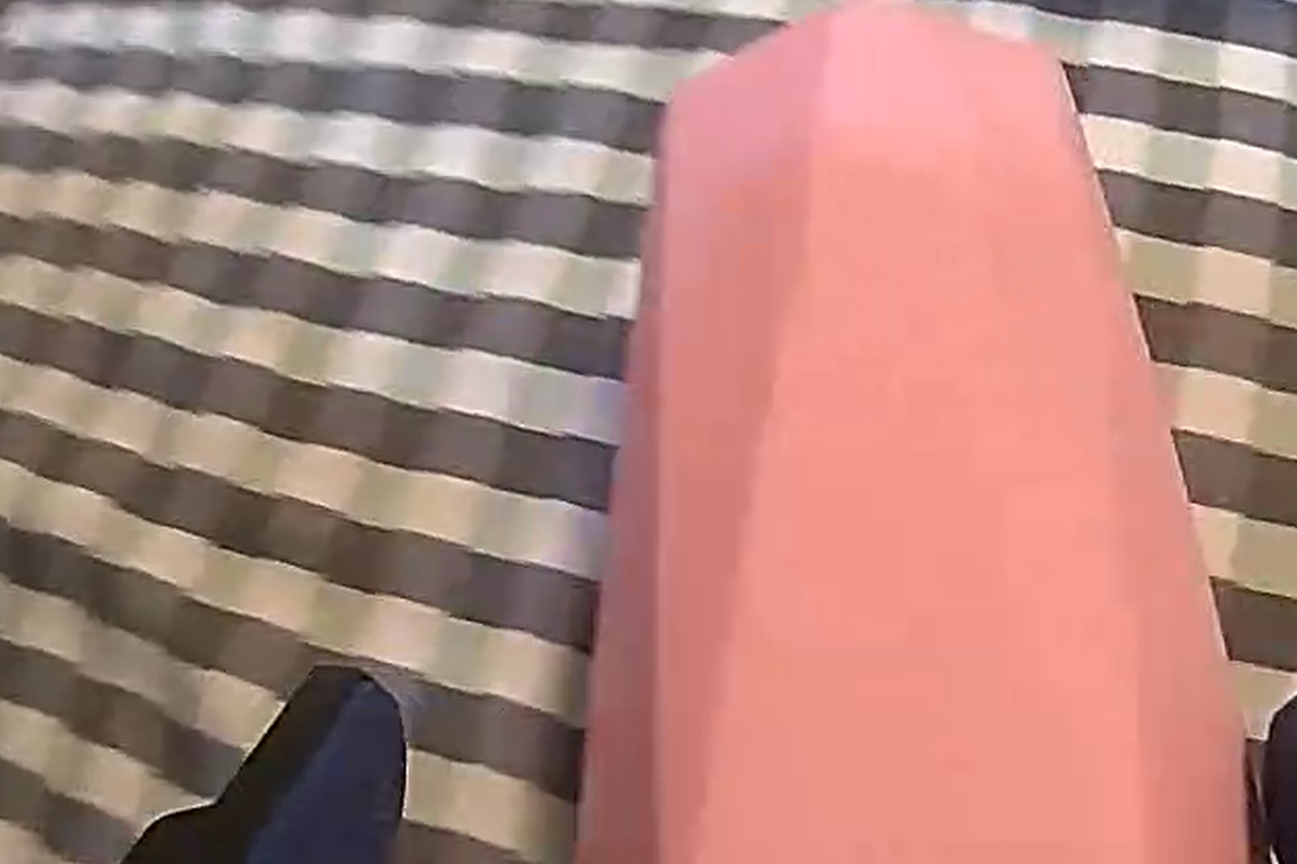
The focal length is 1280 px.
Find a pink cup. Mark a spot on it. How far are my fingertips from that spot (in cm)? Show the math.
Where the fingertips would meet: at (848, 696), depth ≈ 12.9 cm
Pink cup: at (904, 529), depth ≈ 10.5 cm
Ahead = object depth - fingertip depth = 10.5 - 12.9 = -2.4 cm
Right of the fingertips ≈ 0.4 cm
Down from the fingertips ≈ -2.1 cm
Total distance = √(ahead² + right² + down²) = √((-2.4)² + 0.4² + (-2.1)²) = 3.2 cm
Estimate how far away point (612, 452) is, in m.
0.172
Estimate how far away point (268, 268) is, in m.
0.192
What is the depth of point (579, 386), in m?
0.177
